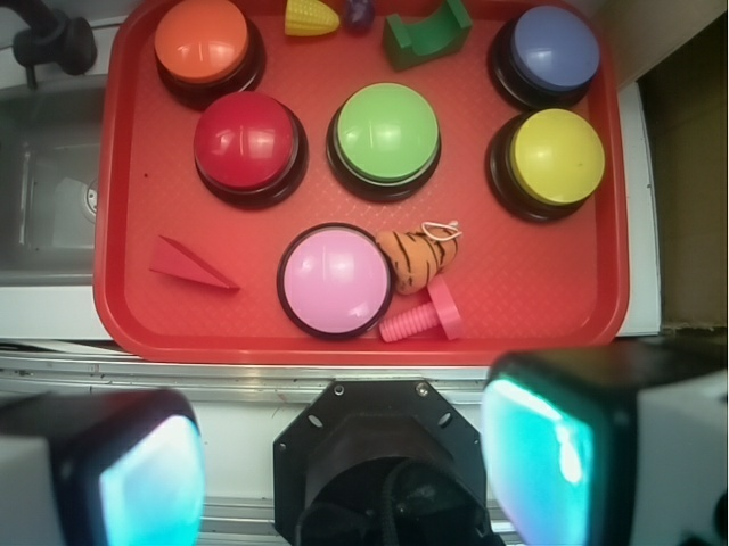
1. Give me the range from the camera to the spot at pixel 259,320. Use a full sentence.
The depth at the spot at pixel 259,320 is 290 mm.
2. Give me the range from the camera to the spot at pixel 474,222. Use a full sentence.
The depth at the spot at pixel 474,222 is 296 mm.
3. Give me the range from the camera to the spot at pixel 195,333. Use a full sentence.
The depth at the spot at pixel 195,333 is 288 mm.
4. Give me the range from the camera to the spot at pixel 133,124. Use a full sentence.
The depth at the spot at pixel 133,124 is 295 mm.
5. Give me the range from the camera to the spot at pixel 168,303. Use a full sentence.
The depth at the spot at pixel 168,303 is 288 mm.
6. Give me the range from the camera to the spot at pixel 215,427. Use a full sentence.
The depth at the spot at pixel 215,427 is 288 mm.
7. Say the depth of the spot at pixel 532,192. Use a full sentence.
Looking through the camera, the spot at pixel 532,192 is about 269 mm away.
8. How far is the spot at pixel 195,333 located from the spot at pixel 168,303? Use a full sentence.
distance from the spot at pixel 195,333 to the spot at pixel 168,303 is roughly 32 mm
